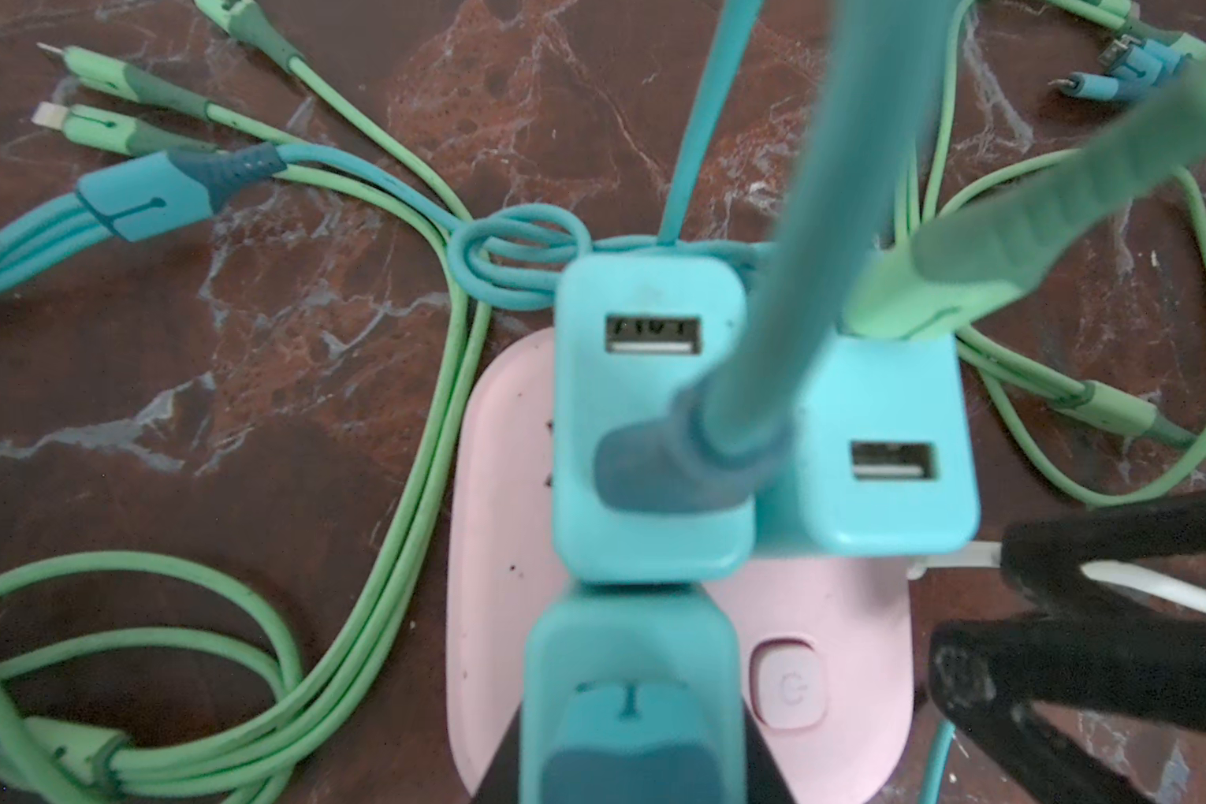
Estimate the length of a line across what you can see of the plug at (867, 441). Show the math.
True size ≈ 2.7 cm
Edges: (867, 338), (867, 556)
Apparent size = 556 - 338 = 218 px
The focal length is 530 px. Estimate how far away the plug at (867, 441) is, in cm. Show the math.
Depth = focal length * true size / apparent size = 530 * 2.7 / 218 = 6.6 cm
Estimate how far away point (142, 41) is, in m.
0.145
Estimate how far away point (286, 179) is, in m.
0.143
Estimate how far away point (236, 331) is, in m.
0.135
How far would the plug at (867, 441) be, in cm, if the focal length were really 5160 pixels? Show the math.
Depth = focal length * true size / apparent size = 5160 * 2.7 / 218 = 63.9 cm
